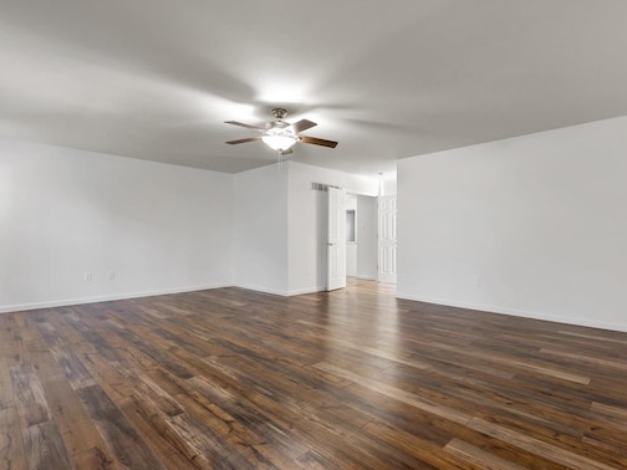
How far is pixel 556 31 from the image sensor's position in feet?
7.02

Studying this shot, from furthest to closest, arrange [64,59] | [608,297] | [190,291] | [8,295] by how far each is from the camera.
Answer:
[190,291] → [8,295] → [608,297] → [64,59]

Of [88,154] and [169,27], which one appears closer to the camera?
[169,27]

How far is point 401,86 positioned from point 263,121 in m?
1.81

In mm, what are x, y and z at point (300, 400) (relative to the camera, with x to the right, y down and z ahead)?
(-78, 1160, 2300)

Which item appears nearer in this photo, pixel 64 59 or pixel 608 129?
pixel 64 59

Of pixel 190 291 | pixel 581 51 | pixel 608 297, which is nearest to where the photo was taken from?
pixel 581 51

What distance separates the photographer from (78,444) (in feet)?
6.36

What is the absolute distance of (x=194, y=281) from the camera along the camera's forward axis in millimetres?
7336

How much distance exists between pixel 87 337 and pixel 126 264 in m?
2.67

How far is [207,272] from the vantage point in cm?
752

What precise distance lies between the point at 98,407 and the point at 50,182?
487cm

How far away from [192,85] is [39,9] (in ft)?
3.70

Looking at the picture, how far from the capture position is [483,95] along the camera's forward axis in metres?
3.17

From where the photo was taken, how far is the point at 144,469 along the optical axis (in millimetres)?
1688

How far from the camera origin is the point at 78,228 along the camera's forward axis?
603cm

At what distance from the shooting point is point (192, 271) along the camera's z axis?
730 centimetres

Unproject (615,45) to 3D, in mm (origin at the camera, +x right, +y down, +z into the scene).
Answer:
(2277, -1432, 2245)

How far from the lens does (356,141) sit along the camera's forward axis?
4.85 meters

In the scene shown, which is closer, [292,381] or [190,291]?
[292,381]

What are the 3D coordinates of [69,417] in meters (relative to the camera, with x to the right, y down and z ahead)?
(-1.54, 1.16, 2.26)

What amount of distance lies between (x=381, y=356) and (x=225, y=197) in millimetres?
5793

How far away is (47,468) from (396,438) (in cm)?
178
